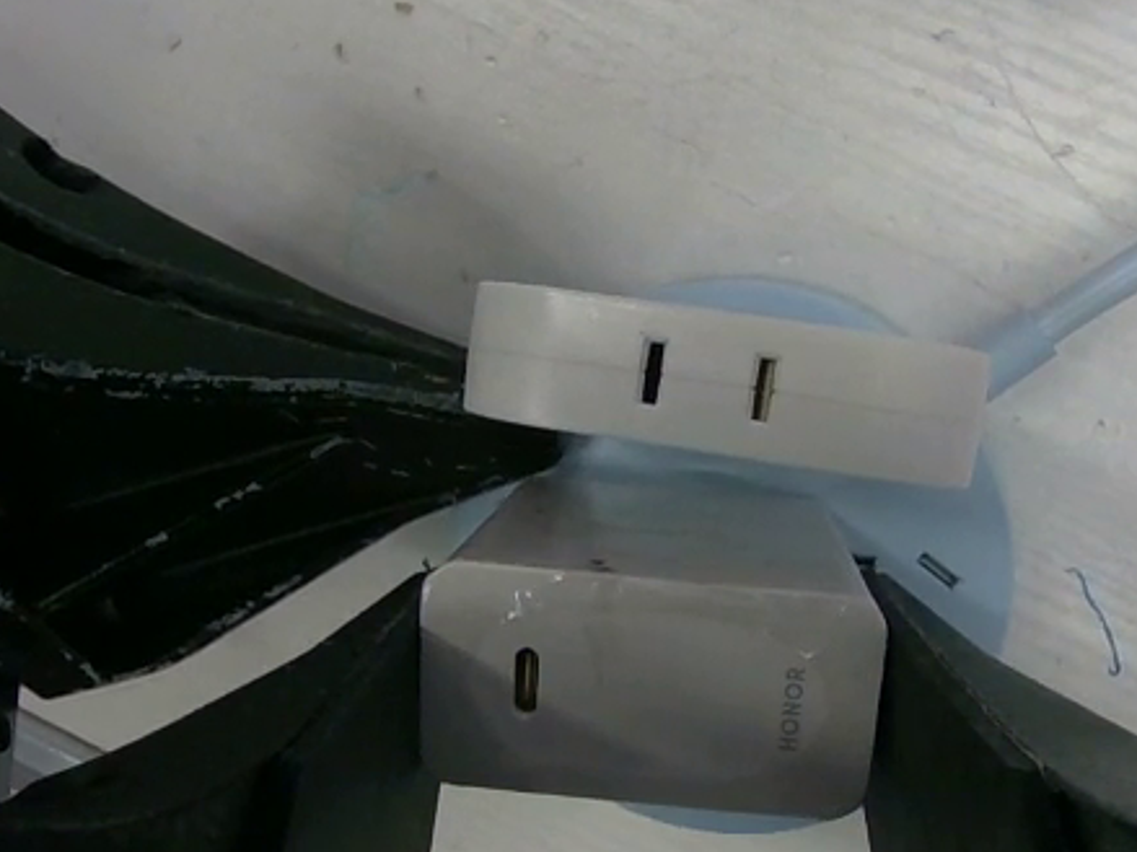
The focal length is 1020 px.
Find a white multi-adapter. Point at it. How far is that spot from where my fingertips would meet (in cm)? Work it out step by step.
Where the fingertips would meet: pixel (650, 600), depth ≈ 14.9 cm
White multi-adapter: pixel (584, 363), depth ≈ 11.7 cm
Ahead = object depth - fingertip depth = 11.7 - 14.9 = -3.2 cm
Right of the fingertips ≈ -0.7 cm
Down from the fingertips ≈ -3.1 cm
Total distance = sqrt(ahead^2 + right^2 + down^2) = sqrt((-3.2)^2 + (-0.7)^2 + (-3.1)^2) = 4.5 cm
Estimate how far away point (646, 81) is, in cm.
19.0
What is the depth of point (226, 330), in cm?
13.3
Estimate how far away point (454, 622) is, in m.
0.121
